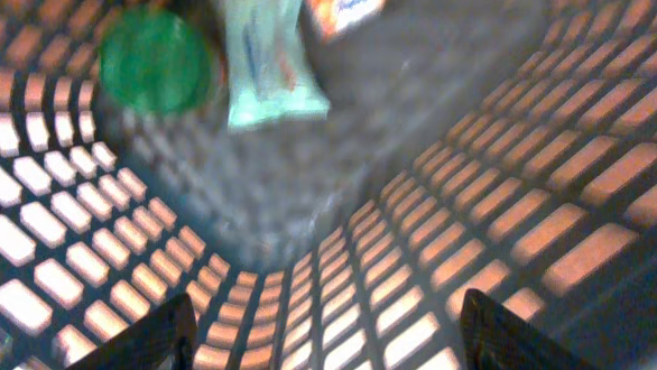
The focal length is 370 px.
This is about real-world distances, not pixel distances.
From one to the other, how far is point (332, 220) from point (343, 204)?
0.02 meters

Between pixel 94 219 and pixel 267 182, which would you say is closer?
pixel 94 219

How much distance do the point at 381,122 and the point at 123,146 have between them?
0.762 ft

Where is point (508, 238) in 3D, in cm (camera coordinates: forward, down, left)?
(17.7, 2.6, -8.8)

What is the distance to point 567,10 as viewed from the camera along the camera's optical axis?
10.60 inches

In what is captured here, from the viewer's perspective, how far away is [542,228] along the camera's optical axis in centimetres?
16.6

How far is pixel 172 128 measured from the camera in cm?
32.8

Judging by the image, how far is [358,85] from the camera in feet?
1.04

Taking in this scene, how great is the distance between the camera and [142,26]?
0.23 m

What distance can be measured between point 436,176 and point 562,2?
167 millimetres

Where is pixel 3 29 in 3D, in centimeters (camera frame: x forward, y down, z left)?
(20.8, -8.9, 18.7)

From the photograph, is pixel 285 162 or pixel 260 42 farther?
pixel 285 162

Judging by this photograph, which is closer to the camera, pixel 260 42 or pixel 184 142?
pixel 260 42

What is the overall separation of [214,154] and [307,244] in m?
0.12

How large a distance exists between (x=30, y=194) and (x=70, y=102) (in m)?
0.09

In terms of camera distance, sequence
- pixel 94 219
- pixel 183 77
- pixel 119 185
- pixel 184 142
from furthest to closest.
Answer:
pixel 184 142, pixel 119 185, pixel 94 219, pixel 183 77

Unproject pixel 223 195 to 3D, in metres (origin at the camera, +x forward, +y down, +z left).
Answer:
(0.341, 0.010, 0.098)

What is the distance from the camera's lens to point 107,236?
0.27 metres

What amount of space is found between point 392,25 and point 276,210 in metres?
0.19

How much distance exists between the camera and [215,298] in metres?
0.30

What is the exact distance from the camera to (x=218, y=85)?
313 millimetres

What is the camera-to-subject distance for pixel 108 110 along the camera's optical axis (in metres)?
0.32

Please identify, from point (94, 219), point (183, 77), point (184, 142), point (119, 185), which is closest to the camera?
point (183, 77)
